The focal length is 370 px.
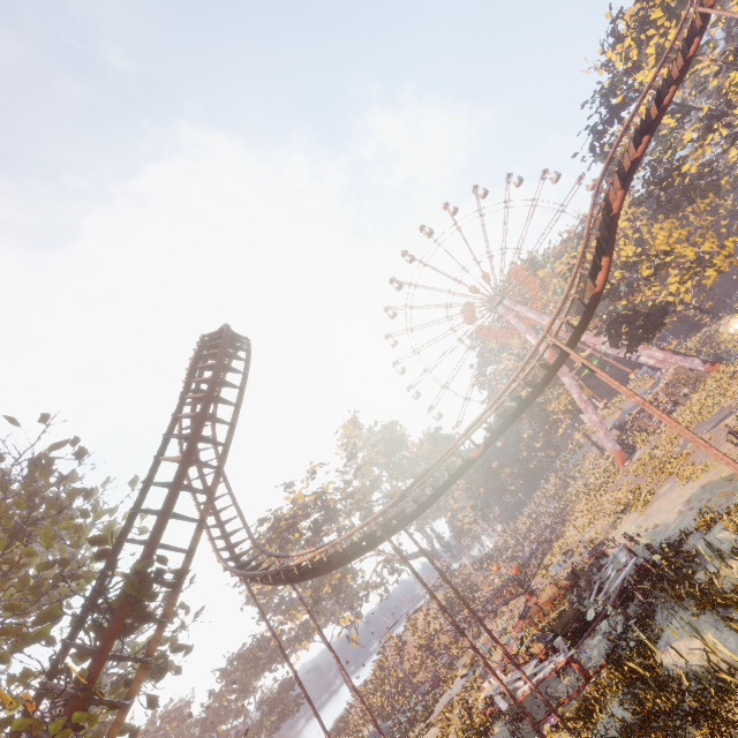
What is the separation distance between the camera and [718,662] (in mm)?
10719

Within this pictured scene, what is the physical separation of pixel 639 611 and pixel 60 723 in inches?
803

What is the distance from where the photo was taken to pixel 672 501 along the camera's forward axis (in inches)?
907

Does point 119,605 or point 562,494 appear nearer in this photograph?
point 119,605

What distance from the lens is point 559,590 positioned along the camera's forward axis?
2377 cm

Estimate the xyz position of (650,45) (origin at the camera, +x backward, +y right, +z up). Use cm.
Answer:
(-3712, 2837, 3254)

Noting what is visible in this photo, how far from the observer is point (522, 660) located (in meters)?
18.8

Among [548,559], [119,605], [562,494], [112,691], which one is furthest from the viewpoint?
[562,494]

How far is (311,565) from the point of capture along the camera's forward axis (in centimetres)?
1627

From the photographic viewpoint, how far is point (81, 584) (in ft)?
40.9

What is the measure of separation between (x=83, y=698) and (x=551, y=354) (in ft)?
182

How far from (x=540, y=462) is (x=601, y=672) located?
65.9 m

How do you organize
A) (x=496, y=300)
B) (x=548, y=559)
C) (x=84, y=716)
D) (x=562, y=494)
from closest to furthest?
1. (x=84, y=716)
2. (x=548, y=559)
3. (x=496, y=300)
4. (x=562, y=494)

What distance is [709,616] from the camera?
1238 centimetres

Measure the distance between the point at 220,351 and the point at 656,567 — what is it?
73.4 ft

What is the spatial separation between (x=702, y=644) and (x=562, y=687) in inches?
317

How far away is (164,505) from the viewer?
11469 mm

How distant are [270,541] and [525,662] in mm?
31991

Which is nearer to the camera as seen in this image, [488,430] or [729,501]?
[488,430]

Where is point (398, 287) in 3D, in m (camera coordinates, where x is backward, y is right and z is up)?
(-70.25, 5.60, 15.48)

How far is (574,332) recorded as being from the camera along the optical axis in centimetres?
1436

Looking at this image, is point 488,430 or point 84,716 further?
point 488,430

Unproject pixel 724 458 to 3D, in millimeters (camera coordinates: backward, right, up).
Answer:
(-11094, 10695, -2687)
